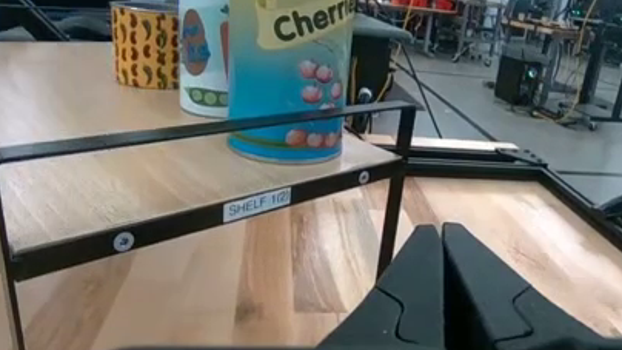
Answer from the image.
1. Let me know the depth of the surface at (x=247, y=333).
0.371 meters.
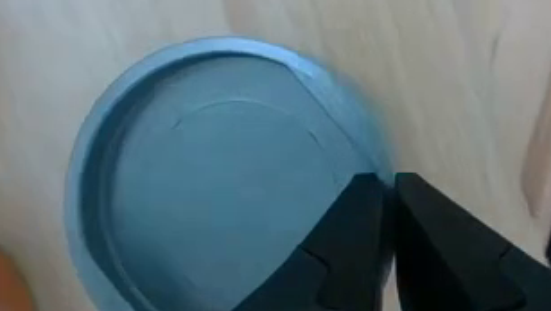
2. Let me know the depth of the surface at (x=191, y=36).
0.146 meters.
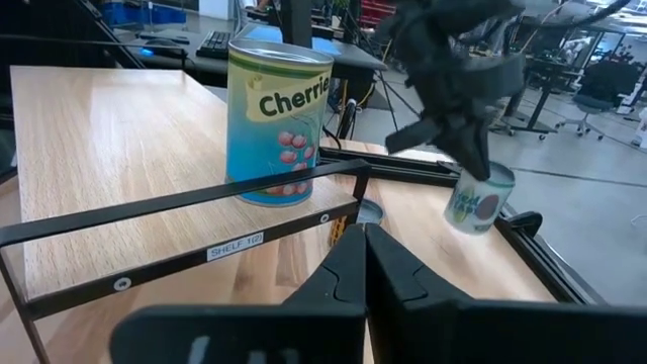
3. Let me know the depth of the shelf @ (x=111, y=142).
0.271 meters.
